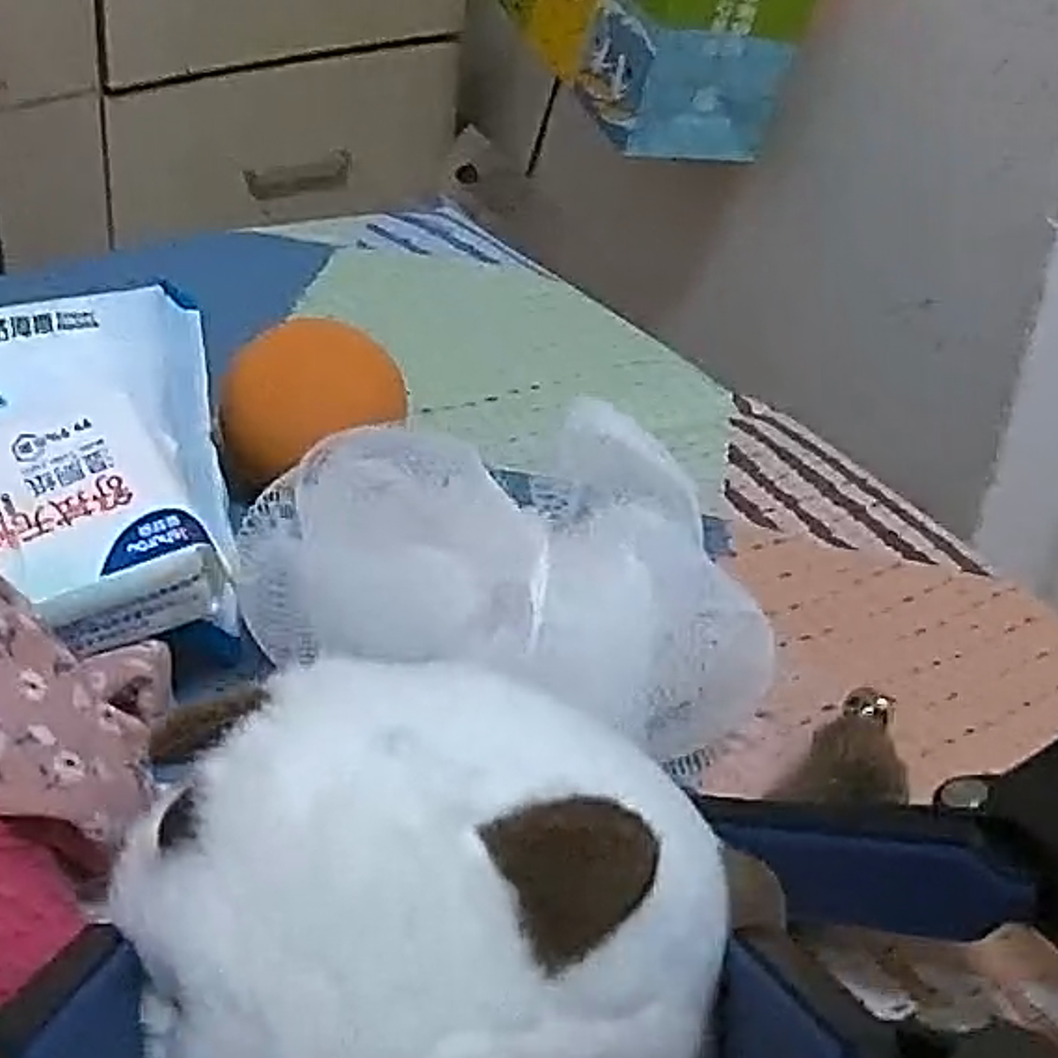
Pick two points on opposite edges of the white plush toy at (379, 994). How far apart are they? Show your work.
True size ~ 6.0 cm
Edge pixels: (145, 985), (718, 1008)
Size in the image = sqrt((718 - 145)**2 + (1008 - 985)**2) = 573 px
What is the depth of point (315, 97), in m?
1.131
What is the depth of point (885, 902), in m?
0.182
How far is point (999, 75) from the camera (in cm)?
69.3
